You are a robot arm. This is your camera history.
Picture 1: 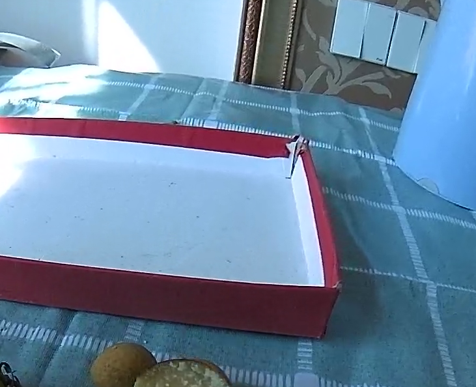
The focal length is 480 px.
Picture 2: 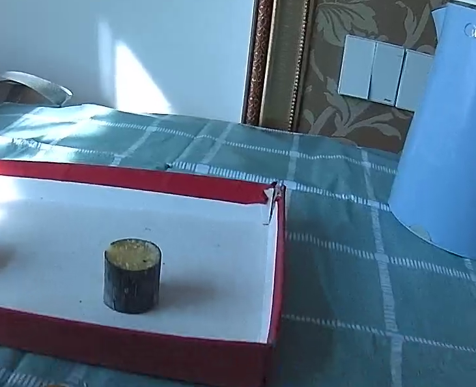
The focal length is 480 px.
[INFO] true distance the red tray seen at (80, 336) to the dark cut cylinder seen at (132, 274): 5.3 centimetres.
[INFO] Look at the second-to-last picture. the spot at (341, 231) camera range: 35.9 centimetres.
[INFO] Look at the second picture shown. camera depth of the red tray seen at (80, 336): 23.2 centimetres.
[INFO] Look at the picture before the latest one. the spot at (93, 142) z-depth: 39.1 centimetres.
